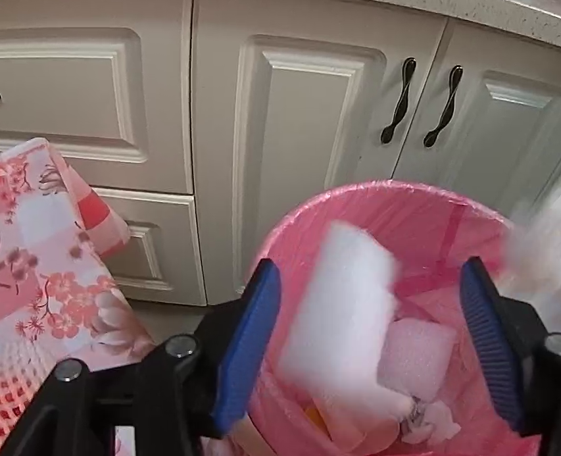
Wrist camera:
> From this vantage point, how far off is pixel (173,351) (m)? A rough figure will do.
0.09m
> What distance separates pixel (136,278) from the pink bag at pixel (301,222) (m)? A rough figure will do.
0.59m
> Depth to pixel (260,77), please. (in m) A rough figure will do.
0.46m
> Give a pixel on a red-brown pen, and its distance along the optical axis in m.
No red-brown pen in view
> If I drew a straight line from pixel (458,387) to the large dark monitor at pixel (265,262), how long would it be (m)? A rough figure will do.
Not visible
